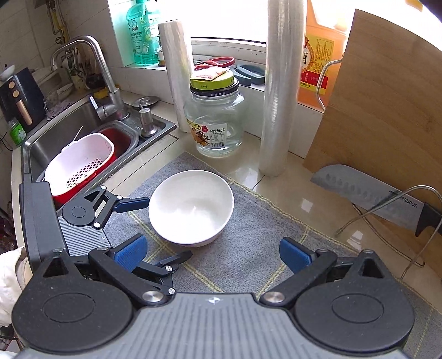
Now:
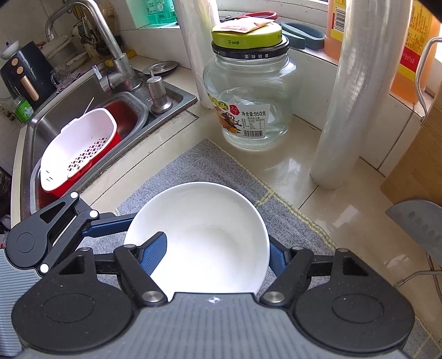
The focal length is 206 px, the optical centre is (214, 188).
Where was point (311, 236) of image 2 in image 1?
[261, 203]
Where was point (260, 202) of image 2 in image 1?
hidden
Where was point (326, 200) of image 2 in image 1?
[271, 183]
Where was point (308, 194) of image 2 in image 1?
[258, 181]
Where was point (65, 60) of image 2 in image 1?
[52, 90]
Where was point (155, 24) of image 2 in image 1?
[140, 64]
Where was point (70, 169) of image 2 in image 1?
[68, 183]
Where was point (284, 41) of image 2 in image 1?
[235, 83]
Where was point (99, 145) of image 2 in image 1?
[94, 164]
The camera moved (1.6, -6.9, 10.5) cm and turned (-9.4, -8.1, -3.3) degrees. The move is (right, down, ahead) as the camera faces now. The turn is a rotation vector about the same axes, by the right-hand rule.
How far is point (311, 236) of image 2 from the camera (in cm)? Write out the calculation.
In image 1: (261, 203)
Lens distortion: too large to triangulate
Depth ≈ 18.7 cm
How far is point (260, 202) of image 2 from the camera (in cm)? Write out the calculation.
In image 1: hidden, so can't triangulate
Depth ≈ 21.8 cm
